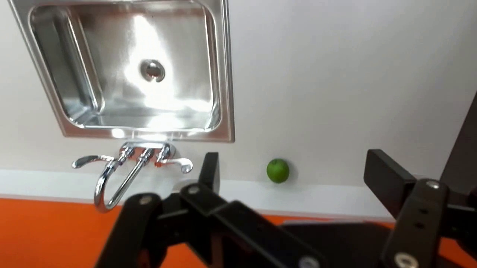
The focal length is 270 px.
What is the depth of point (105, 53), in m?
0.733
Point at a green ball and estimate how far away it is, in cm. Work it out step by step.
Position in the image: (278, 171)
Edges: (278, 158), (278, 183)
Span in the image = 183 − 158 = 25 px
True span ≈ 6.9 cm
Depth = focal length × true span ÷ span in the image = 270 × 6.9 ÷ 25 = 74.5 cm
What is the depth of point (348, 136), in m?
0.662
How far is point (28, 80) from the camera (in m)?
0.693
